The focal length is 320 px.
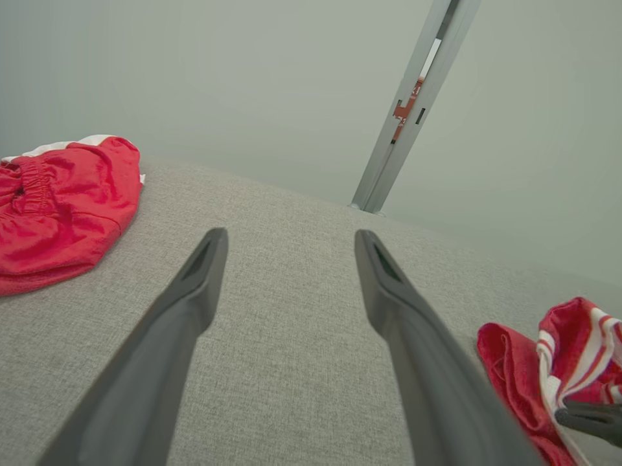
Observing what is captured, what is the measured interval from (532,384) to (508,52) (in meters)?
0.644

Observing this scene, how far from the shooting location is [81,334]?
18.8cm

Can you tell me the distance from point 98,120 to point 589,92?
1079mm

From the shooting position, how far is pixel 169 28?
1.966ft

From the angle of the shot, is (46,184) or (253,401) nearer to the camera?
(253,401)

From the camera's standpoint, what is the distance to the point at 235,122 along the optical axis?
2.294 ft

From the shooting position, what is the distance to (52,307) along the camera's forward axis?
0.195 m

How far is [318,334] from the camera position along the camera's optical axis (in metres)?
0.247

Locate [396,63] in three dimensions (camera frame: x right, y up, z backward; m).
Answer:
(0.173, 0.343, -0.643)

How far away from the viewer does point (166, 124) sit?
0.701m

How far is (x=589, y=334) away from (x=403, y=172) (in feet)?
1.841

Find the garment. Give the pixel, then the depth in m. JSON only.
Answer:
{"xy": [569, 349], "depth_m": 0.251}

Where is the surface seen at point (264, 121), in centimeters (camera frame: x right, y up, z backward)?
(-10.6, 25.4, -70.0)

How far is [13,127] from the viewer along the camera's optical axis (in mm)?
696

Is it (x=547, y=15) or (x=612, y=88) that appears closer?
(x=547, y=15)

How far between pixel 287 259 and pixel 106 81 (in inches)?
26.24

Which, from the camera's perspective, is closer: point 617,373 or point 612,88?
point 617,373

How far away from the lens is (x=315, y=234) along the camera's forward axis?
1.195 feet
